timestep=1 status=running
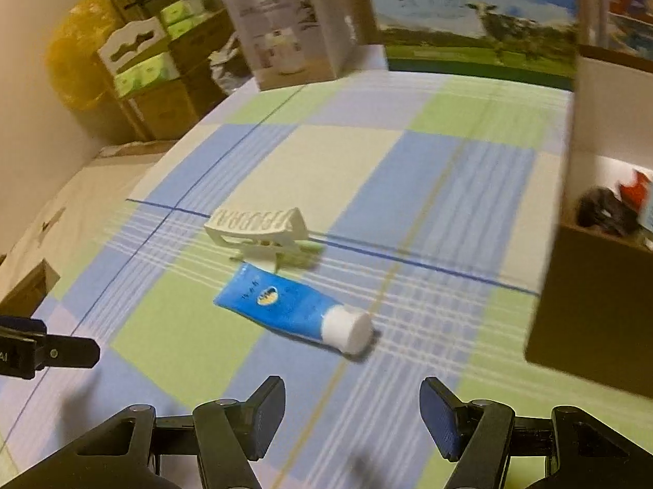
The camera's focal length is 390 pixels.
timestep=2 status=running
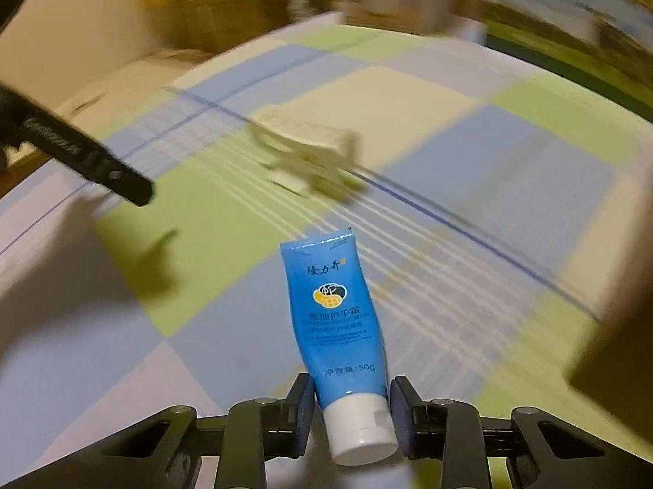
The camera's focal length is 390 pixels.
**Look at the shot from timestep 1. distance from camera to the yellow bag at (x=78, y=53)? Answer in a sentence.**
The z-distance from the camera to the yellow bag at (x=78, y=53) is 0.976 meters.

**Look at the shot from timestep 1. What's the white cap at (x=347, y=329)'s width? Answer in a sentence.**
In reality, the white cap at (x=347, y=329) is 0.033 meters wide.

